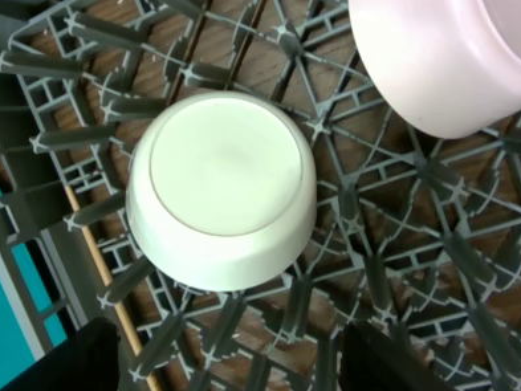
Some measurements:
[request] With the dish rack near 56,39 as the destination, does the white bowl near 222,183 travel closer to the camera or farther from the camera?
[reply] Farther
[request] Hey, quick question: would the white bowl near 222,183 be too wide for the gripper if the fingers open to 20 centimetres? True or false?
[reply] False
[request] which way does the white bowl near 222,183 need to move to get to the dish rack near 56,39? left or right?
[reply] Left
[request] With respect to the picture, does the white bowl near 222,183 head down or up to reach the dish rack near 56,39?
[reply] Up
